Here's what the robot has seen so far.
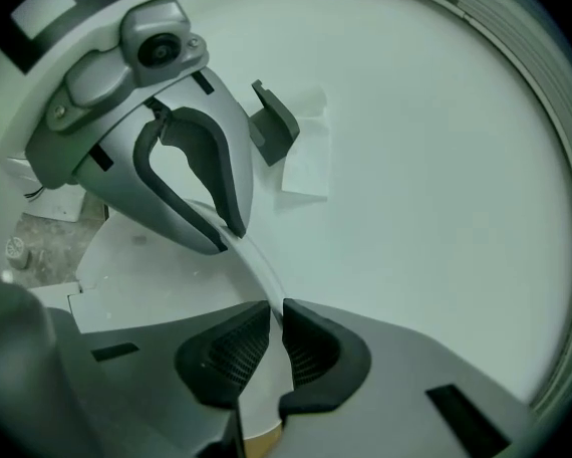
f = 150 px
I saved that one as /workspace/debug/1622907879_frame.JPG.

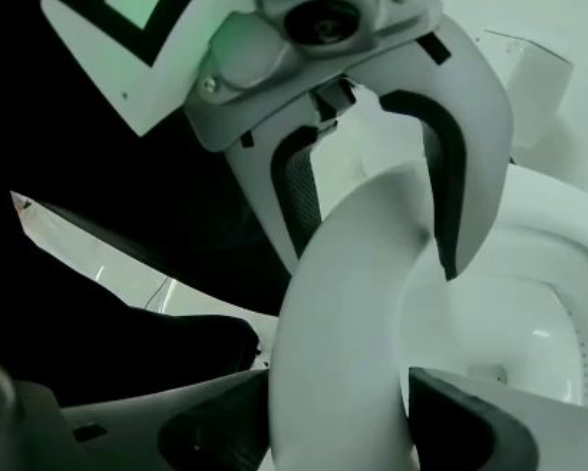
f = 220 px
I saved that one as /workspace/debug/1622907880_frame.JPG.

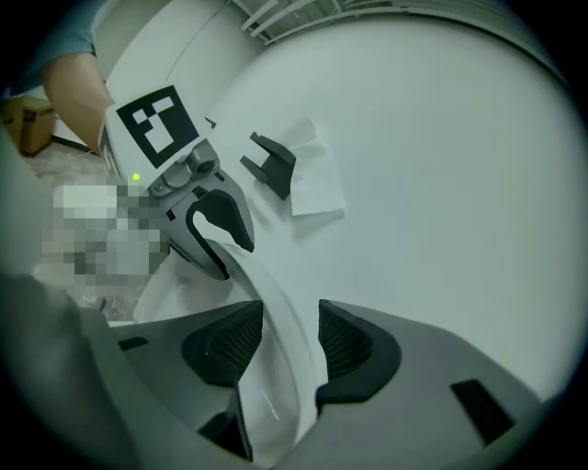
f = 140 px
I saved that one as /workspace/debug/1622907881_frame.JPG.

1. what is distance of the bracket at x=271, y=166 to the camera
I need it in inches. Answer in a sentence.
The bracket at x=271, y=166 has a depth from the camera of 15.4 inches.
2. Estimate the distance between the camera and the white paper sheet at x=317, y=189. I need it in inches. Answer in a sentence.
Seen from the camera, the white paper sheet at x=317, y=189 lies at a depth of 11.0 inches.
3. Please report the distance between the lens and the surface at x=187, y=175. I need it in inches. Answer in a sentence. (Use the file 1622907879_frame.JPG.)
The distance between the lens and the surface at x=187, y=175 is 15.9 inches.
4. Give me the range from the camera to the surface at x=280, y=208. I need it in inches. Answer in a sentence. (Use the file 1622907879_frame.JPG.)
In camera coordinates, the surface at x=280, y=208 has a depth of 13.5 inches.
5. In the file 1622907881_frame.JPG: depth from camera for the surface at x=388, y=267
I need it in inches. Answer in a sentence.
Looking through the camera, the surface at x=388, y=267 is about 7.9 inches away.
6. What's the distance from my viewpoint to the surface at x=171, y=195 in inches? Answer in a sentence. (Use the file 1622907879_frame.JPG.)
In camera coordinates, the surface at x=171, y=195 has a depth of 2.8 inches.
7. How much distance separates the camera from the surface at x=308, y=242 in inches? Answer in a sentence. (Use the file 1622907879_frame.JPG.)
The z-distance from the camera to the surface at x=308, y=242 is 12.9 inches.
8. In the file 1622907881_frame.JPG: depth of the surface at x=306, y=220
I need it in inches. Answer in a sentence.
The surface at x=306, y=220 sits 11.9 inches from the camera.
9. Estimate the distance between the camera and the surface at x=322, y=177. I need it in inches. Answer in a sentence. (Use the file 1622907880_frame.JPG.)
Looking through the camera, the surface at x=322, y=177 is about 36.8 inches away.
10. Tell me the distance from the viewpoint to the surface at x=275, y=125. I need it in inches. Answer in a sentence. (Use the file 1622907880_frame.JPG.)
Relative to the camera, the surface at x=275, y=125 sits at a depth of 3.4 inches.
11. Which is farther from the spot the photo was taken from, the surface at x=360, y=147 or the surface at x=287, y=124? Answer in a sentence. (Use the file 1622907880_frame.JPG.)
From the camera's viewpoint, the farther of the surface at x=360, y=147 and the surface at x=287, y=124 is the surface at x=360, y=147.
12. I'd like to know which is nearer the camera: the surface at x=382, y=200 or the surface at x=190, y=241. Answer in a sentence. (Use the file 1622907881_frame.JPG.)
When the surface at x=382, y=200 and the surface at x=190, y=241 are compared by distance to the camera, the closer is the surface at x=190, y=241.
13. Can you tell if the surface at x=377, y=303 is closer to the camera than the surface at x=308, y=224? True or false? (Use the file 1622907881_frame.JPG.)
true
